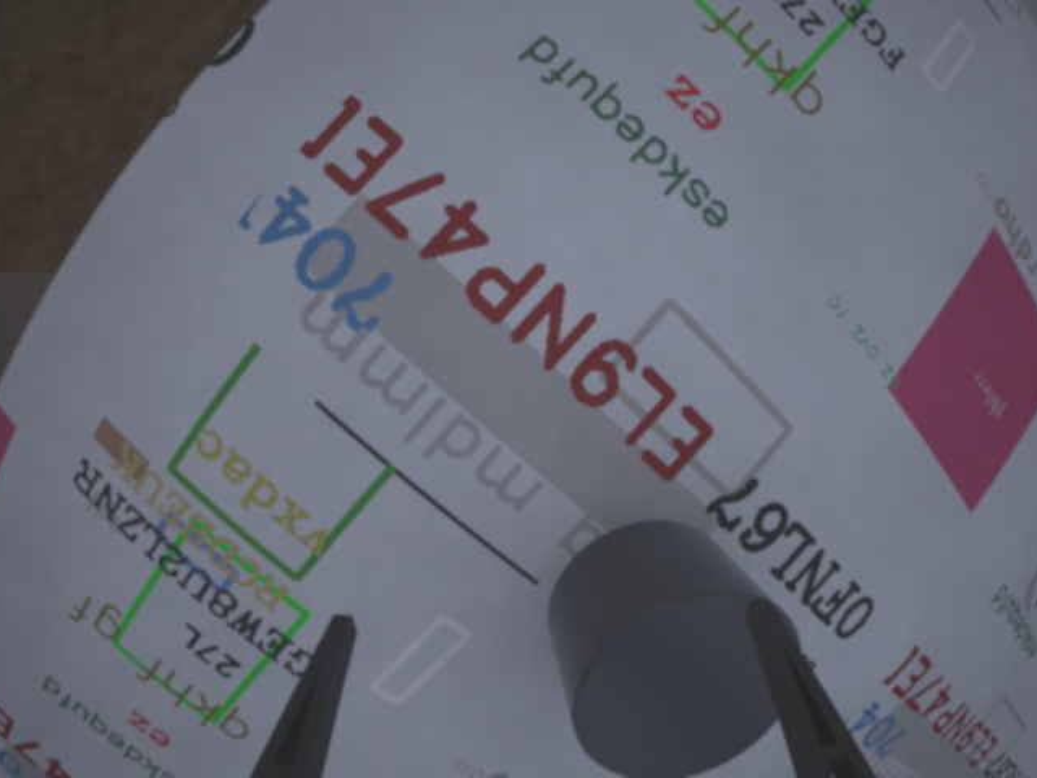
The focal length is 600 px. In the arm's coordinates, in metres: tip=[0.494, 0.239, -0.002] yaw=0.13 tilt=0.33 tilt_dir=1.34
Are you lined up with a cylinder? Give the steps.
Cylinder: at (660, 652)
Spot straight below the gripper: (522, 515)
Gap right in the picture ≈ 0.021 m
Gap up in the picture ≈ -0.015 m
Picture right, in the arm's axes = (cos(yaw), sin(yaw)) = (cos(0.13), sin(0.13)) = (0.992, 0.130)
Picture up, in the arm's axes = (-sin(yaw), cos(yaw)) = (-0.130, 0.992)
Move = gap right × picture right + gap up × picture up = 0.021 × (0.992, 0.130) + (-0.015) × (-0.130, 0.992) = (0.023, -0.012) m
New position = tip + move = (0.494, 0.239) + (0.023, -0.012) = (0.517, 0.227) m
Length of the move = √(0.023² + (-0.012)²) = 0.026 m
Lined up (within 0.02 m)? 0.026 ≥ 0.02, so no
